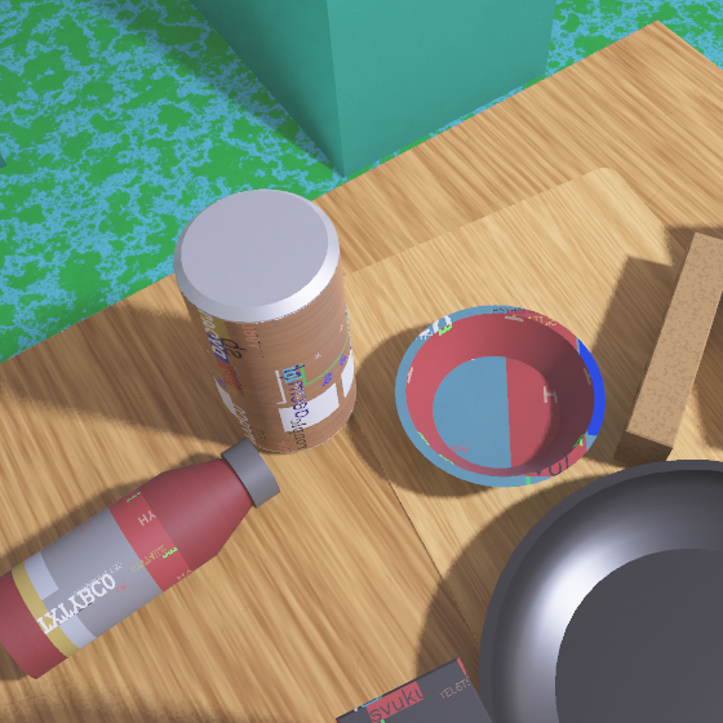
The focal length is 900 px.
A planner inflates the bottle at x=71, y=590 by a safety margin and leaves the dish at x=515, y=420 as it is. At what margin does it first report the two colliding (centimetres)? 6 cm
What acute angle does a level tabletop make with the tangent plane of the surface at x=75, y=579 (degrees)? 16 degrees
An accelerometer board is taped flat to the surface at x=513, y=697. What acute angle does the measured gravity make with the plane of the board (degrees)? 57 degrees
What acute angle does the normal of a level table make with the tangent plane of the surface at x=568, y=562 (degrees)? 63 degrees
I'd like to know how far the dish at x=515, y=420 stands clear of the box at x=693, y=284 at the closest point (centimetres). 1 cm
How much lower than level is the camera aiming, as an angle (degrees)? 59 degrees
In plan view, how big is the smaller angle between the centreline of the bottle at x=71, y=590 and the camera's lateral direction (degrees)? 36 degrees
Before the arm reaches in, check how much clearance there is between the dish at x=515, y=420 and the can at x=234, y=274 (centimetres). 2 cm
